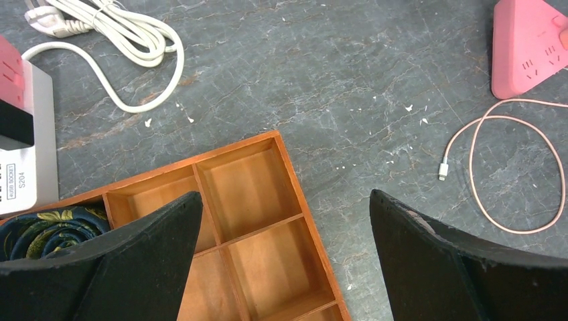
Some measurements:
Input: Is pixel (29, 139) set back farther from the camera than pixel (444, 177)? Write 1 for yes and 0 for no.
Output: 0
Input: Tell me which of pixel (282, 52) and pixel (253, 198) sits nearer to the lens. Answer in a sentence.
Output: Comparing pixel (282, 52) and pixel (253, 198), the smaller distance from the camera belongs to pixel (253, 198).
Input: How far is pixel (66, 40) located from pixel (253, 198)? Answer in cm. Tell me briefly.
Output: The straight-line distance between pixel (66, 40) and pixel (253, 198) is 29.1 centimeters.
Input: I'd like the distance from the camera to pixel (409, 75). Answer in cm. Answer in a sentence.
Output: The estimated depth of pixel (409, 75) from the camera is 37.5 centimeters.
Input: I'd like the distance from the camera to pixel (66, 40). Answer in cm. Answer in a sentence.
Output: Relative to the camera, pixel (66, 40) sits at a depth of 33.9 centimeters.
Input: Say the depth of pixel (149, 269). Answer in cm. Tell me briefly.
Output: Pixel (149, 269) appears at a camera distance of 9.2 centimeters.
